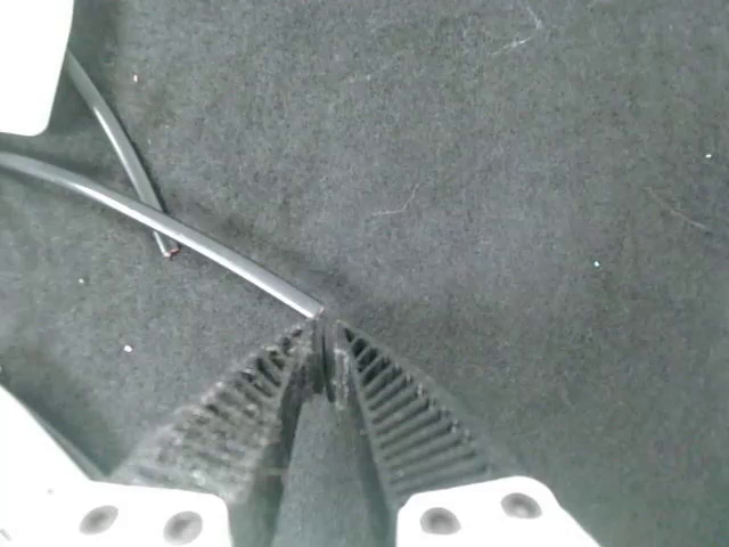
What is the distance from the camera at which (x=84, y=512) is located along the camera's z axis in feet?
0.240

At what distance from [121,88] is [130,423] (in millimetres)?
92

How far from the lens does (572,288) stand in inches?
5.40

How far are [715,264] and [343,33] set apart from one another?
0.118 meters

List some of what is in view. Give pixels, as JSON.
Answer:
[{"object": "black cable", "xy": [171, 235]}]

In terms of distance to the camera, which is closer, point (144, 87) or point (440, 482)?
point (440, 482)

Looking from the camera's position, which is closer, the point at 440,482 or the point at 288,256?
the point at 440,482

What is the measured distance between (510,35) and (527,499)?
11.8 centimetres

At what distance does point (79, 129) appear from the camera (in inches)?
5.65

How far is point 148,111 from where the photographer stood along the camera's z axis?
14.4 cm

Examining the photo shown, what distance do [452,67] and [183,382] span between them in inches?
4.43

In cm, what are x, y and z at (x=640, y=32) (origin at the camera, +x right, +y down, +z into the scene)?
(7.7, -6.4, 14.1)

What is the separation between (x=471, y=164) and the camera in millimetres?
140

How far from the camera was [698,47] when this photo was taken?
140 mm

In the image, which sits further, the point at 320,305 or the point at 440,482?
the point at 320,305

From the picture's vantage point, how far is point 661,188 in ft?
0.454

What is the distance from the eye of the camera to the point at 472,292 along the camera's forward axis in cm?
13.8

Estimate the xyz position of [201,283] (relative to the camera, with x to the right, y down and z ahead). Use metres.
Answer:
(-0.043, 0.005, 0.141)
